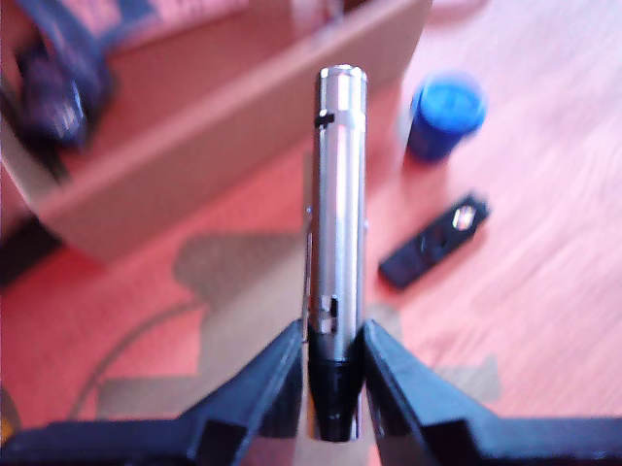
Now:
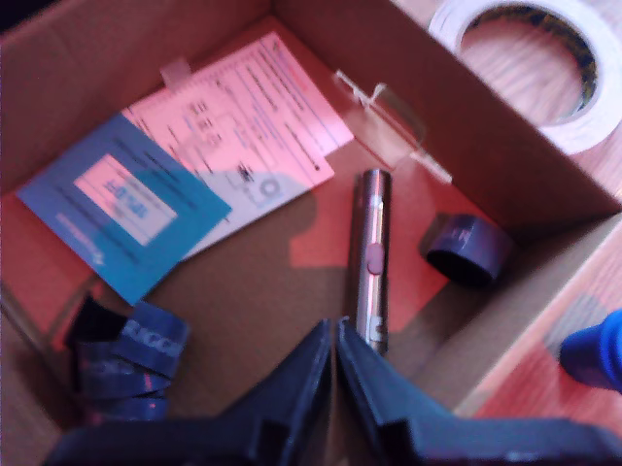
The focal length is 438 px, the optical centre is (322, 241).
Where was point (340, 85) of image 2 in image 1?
out of view
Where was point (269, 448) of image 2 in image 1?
on the gripper
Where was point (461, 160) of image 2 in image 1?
out of view
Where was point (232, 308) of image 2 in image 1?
[153, 88]
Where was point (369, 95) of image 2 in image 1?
out of view
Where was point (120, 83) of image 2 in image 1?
out of view
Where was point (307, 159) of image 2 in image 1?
out of view
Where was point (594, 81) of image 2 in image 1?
out of view
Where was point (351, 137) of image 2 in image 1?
out of view
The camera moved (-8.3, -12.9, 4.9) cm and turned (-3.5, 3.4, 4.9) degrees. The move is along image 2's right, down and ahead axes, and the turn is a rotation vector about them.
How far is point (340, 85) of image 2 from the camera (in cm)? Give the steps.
Same point in image 1: out of view, so can't triangulate
Depth ≈ 23.9 cm
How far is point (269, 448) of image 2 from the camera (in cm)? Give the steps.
Same point in image 1: it moves with the camera, so can't triangulate
Depth ≈ 6.1 cm
